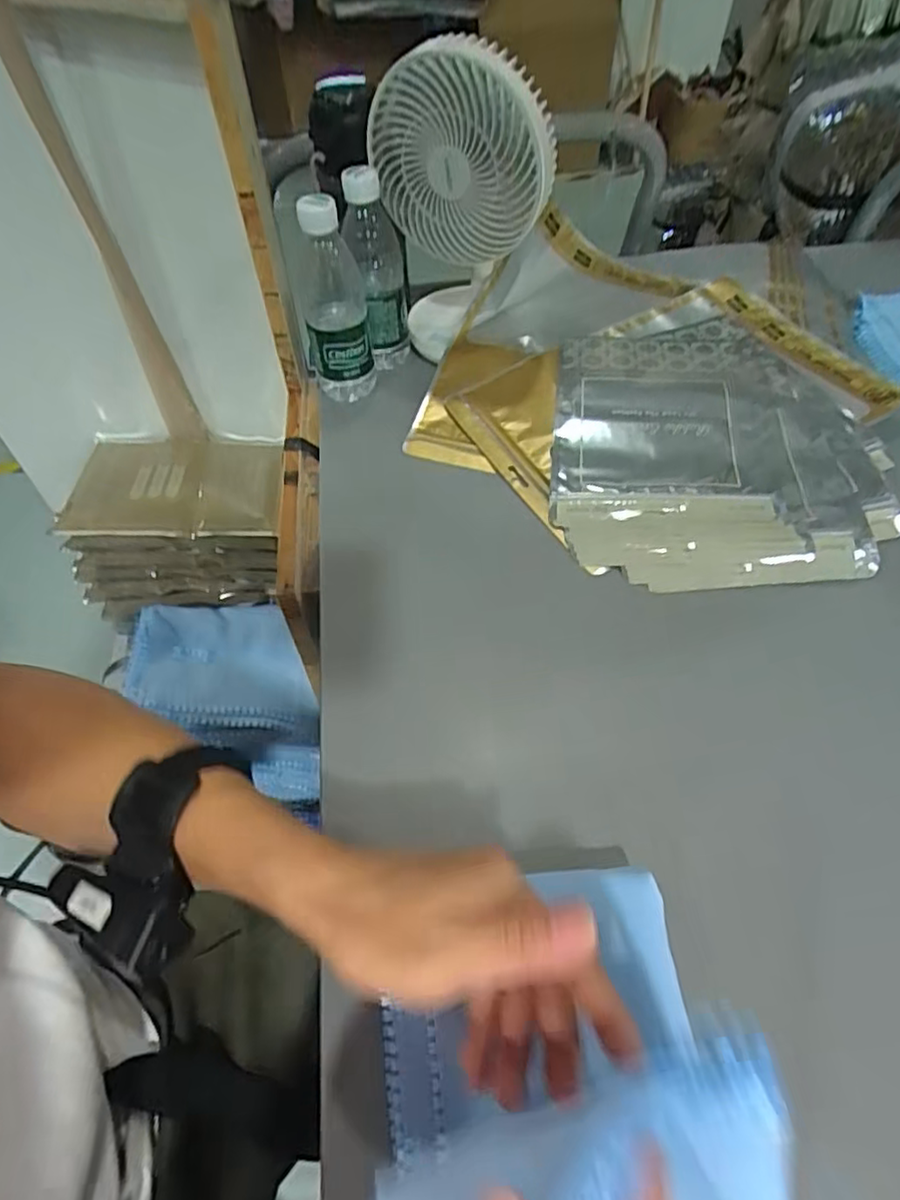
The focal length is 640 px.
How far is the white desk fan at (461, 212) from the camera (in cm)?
59.5
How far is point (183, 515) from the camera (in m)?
0.648
